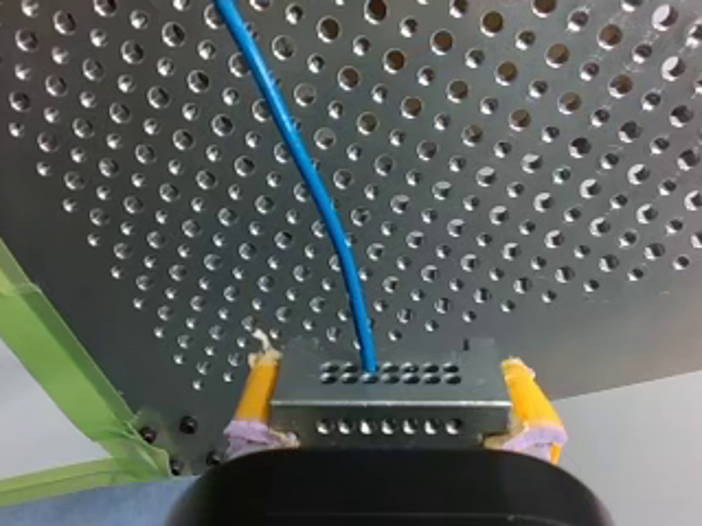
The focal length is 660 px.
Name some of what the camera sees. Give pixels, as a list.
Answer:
- metal connector [387, 389]
- blue cable [325, 198]

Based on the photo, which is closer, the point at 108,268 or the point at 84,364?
the point at 108,268

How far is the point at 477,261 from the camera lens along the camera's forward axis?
0.311 meters

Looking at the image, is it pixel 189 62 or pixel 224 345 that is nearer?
pixel 189 62

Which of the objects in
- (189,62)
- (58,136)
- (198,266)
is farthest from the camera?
(198,266)

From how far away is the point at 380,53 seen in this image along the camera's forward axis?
265 mm

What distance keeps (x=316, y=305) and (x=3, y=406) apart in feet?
0.706

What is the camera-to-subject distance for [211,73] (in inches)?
10.94

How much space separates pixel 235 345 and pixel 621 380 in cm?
20.5

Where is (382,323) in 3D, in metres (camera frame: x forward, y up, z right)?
(0.336, -0.031, 0.016)

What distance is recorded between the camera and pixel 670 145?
0.269 m

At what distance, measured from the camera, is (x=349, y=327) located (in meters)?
0.340

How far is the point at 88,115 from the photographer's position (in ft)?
0.970

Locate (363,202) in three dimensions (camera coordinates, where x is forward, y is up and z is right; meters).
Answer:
(0.301, 0.027, 0.006)

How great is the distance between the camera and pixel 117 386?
1.265 ft

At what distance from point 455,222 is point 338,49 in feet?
0.307

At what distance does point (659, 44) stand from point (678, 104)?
26mm

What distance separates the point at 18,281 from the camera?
0.352m
